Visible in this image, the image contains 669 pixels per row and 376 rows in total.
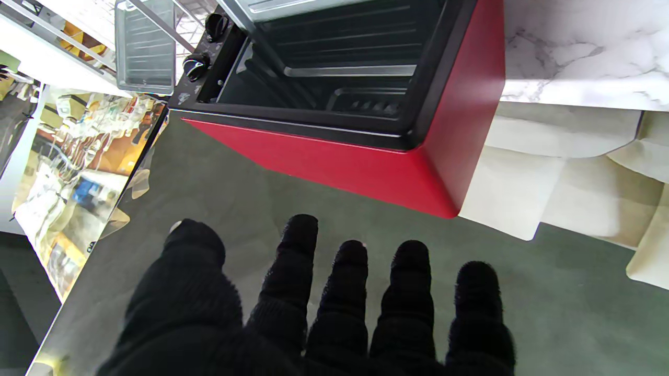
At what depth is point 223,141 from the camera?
393mm

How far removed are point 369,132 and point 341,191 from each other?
0.481 meters

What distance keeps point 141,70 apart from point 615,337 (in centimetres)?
85.2

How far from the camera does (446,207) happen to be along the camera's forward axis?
0.284 metres

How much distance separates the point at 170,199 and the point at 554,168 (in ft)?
3.119

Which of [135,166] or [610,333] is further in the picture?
[135,166]

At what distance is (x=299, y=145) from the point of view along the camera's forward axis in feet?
0.876

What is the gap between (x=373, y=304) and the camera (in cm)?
57.3

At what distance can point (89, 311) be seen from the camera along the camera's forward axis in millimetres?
842

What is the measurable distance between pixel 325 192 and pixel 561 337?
1.636 ft

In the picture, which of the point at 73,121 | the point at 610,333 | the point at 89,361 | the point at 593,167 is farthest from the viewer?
the point at 73,121

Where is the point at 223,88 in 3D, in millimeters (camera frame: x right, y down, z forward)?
(-125, -132, 338)

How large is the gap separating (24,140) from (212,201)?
10.242 ft

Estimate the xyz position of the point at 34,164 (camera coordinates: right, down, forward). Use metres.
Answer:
(-2.466, -0.296, 2.355)

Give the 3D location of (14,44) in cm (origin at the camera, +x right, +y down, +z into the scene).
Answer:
(-148.6, -73.8, 131.1)

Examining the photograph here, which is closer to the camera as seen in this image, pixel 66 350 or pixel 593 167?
pixel 593 167

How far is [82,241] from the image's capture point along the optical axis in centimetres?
148.5

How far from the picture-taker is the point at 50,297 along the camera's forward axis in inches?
131.09

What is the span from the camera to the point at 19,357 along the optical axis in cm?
273.3

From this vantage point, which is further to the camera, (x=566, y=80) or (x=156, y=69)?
(x=156, y=69)

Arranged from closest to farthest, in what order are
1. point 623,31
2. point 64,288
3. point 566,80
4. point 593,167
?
point 623,31, point 566,80, point 593,167, point 64,288

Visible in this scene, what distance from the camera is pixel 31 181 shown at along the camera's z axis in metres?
2.269

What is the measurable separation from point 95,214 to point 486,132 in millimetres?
1862
